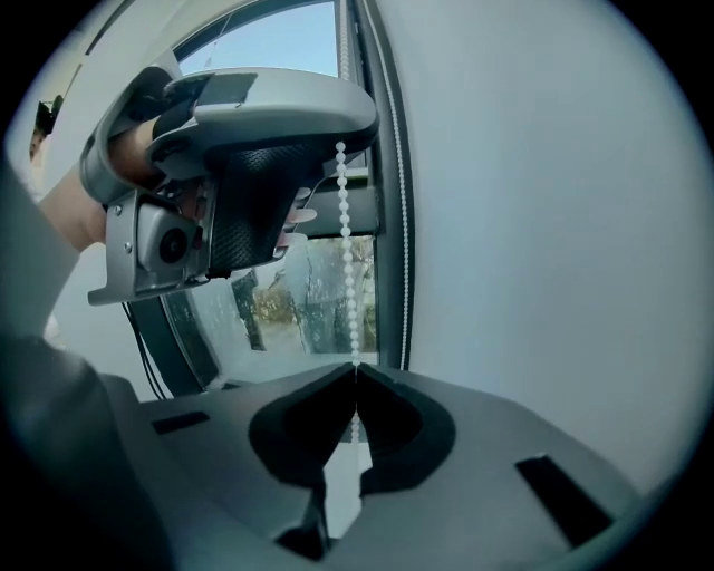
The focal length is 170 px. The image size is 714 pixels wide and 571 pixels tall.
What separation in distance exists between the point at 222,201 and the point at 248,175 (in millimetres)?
21

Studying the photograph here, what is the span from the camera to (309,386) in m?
0.071

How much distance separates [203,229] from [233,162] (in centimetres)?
4.5

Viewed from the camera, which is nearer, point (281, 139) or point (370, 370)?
point (281, 139)

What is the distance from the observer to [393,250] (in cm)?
19.2

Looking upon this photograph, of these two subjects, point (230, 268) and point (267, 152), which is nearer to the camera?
point (267, 152)

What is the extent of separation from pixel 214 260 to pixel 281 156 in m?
0.071

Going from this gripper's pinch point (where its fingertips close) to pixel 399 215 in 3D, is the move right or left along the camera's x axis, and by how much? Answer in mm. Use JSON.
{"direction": "right", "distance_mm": 55}

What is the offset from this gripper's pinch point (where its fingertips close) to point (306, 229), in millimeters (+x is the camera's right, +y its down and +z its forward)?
(-70, -133, 134)

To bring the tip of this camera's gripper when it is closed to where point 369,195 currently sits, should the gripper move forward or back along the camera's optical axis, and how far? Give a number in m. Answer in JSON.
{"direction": "forward", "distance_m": 0.118}

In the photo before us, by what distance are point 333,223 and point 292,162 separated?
0.166 m

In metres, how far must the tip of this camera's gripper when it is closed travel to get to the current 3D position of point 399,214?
0.159

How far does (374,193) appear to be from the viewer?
22.4cm

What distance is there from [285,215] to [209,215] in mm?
47

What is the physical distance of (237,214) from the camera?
80 millimetres

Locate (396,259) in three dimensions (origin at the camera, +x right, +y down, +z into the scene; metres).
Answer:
(0.046, -0.028, 0.195)

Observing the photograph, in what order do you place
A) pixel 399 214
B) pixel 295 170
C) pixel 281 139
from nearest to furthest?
pixel 281 139 → pixel 295 170 → pixel 399 214

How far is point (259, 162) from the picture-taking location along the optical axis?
2.68 inches

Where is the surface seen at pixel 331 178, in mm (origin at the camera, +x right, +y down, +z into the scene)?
(-36, -142, 208)

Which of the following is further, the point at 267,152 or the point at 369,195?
the point at 369,195

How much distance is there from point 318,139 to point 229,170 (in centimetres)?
5.1

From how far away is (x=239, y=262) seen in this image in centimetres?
9.0

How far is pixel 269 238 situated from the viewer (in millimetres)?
91

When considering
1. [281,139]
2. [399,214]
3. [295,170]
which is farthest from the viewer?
[399,214]

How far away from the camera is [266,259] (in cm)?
9.5

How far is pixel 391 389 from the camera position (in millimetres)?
70

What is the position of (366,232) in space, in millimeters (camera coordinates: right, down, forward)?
(13, -74, 243)
